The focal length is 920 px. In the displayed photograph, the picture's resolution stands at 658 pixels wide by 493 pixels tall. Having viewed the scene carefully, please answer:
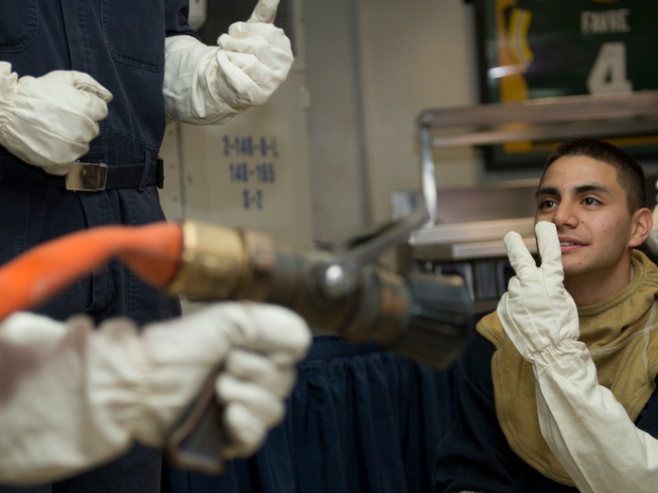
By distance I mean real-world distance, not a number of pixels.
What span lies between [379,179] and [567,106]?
2.96 ft

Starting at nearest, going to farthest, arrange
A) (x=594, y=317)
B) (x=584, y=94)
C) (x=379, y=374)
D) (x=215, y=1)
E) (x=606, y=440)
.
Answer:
(x=606, y=440) < (x=594, y=317) < (x=379, y=374) < (x=215, y=1) < (x=584, y=94)

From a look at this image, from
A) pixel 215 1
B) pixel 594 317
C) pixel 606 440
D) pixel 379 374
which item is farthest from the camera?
pixel 215 1

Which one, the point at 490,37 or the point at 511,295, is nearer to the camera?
the point at 511,295

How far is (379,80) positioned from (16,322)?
10.6ft

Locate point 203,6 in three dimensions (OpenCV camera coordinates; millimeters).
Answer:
(-330, -632, 2428)

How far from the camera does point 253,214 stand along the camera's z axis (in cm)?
285

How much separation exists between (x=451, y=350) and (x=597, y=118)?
268 centimetres

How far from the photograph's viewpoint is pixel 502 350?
61.5 inches

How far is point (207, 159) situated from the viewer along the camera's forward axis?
2.72 meters

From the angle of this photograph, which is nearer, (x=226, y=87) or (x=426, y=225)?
(x=226, y=87)

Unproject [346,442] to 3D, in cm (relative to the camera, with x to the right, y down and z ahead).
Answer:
(4, 40, 187)

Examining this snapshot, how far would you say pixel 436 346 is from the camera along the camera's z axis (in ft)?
2.77

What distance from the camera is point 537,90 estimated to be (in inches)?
145

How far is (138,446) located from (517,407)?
0.62 metres

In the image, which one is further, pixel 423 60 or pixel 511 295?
pixel 423 60

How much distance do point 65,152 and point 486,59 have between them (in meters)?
2.78

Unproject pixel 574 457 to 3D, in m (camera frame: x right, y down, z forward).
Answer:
(0.35, 0.30, 1.29)

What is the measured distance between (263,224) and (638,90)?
1748mm

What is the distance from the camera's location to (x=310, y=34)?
3813mm

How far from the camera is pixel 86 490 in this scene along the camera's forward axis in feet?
4.28

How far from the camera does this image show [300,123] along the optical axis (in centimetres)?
301

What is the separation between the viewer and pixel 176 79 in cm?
149
